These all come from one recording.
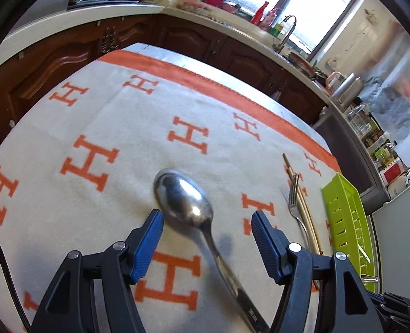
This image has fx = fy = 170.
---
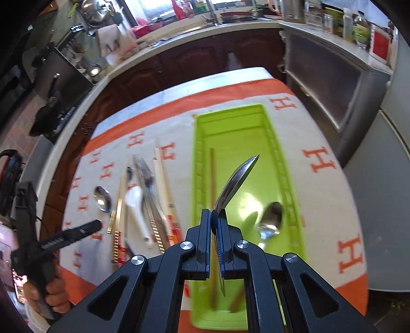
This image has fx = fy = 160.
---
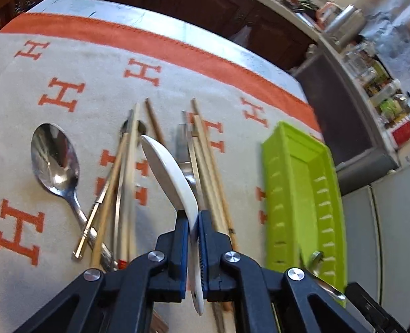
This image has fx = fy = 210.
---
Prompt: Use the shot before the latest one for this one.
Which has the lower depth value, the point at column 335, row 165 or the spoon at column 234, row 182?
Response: the spoon at column 234, row 182

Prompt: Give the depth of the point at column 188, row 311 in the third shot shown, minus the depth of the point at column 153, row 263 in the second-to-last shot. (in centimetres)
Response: 8.0cm

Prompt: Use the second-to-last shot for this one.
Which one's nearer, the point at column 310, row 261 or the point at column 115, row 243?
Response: the point at column 310, row 261

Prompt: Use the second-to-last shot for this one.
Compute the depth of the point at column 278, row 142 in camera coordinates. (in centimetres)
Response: 18.2cm

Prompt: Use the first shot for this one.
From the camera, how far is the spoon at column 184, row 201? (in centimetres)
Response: 12.9cm

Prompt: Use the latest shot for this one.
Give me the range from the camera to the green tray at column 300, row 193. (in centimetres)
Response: 27.9cm

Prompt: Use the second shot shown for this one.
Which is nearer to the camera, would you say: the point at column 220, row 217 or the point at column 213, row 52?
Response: the point at column 220, row 217

